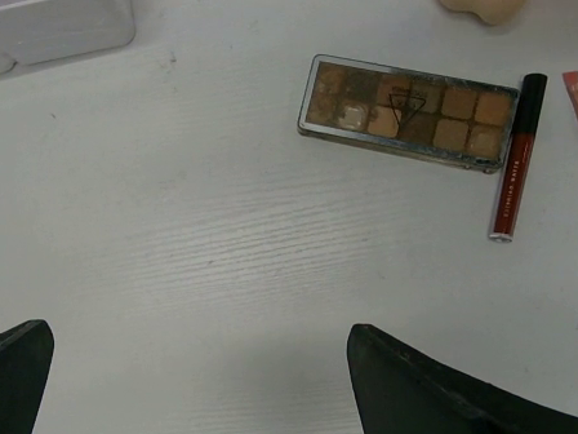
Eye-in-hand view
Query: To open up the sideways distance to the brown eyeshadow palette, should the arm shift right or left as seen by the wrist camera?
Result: Left.
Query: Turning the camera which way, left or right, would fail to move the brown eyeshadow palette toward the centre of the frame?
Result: Left.
